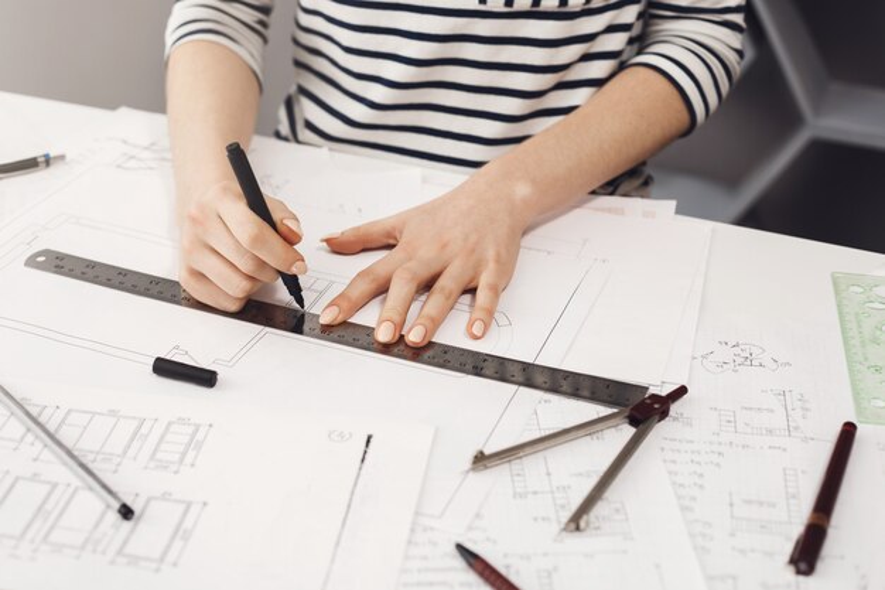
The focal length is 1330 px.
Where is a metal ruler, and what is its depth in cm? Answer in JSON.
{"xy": [347, 334], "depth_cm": 84.6}
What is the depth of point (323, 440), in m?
0.757
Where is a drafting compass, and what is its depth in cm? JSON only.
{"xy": [629, 416], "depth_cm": 78.3}
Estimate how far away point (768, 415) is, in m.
0.798
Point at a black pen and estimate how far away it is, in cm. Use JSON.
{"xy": [259, 207], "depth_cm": 83.9}
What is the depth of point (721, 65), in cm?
104.6
